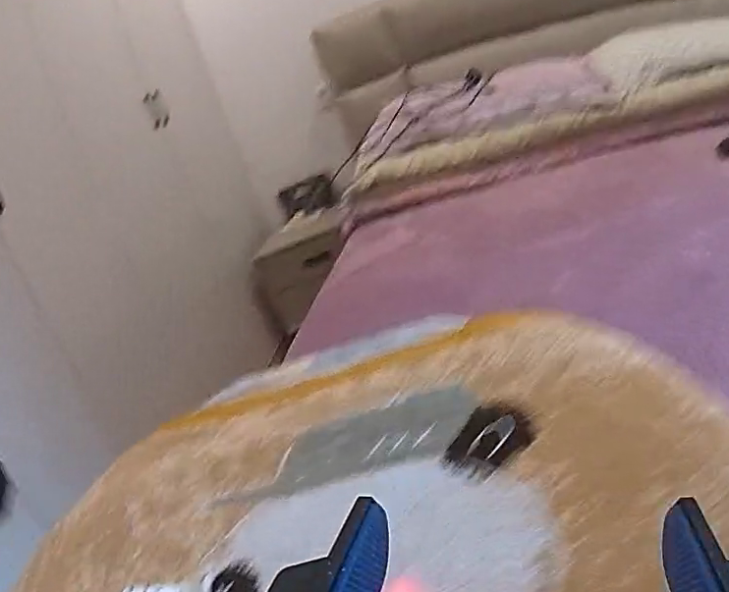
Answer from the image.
flat grey-green package position in the image ... (x=373, y=447)
farther from camera (the surface at (x=237, y=295) vs the surface at (x=72, y=460)) ... The surface at (x=237, y=295).
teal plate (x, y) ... Can't see any teal plate.
